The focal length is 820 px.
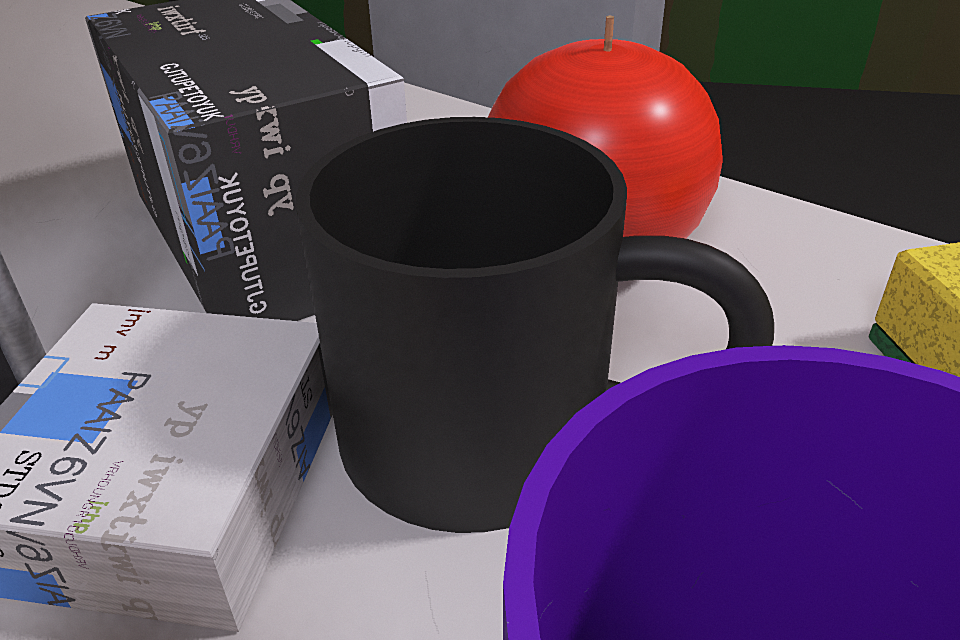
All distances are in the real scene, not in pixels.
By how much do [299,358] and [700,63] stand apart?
114.99 inches

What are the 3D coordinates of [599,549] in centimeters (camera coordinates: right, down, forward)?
(1.7, 3.3, 11.8)

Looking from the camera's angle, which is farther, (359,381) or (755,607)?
(359,381)

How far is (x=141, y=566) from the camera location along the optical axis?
170 millimetres

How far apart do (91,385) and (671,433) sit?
0.154m

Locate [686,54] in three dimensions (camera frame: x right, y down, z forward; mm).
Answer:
(722, -928, 2853)

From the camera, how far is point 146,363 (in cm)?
21.1

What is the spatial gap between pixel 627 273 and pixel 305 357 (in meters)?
0.086

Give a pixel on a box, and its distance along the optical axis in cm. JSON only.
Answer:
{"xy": [158, 462], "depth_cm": 18.3}

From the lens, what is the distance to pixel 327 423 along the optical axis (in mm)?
230

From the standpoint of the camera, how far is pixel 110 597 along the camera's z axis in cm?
18.0

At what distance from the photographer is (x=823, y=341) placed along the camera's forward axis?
0.258 metres

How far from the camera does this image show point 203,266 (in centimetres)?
24.2

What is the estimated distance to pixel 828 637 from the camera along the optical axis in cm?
13.8

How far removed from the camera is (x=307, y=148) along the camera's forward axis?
0.784 feet

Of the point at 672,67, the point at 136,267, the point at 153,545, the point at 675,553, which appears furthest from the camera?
the point at 136,267

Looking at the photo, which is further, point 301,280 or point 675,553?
point 301,280

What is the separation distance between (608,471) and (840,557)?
47mm
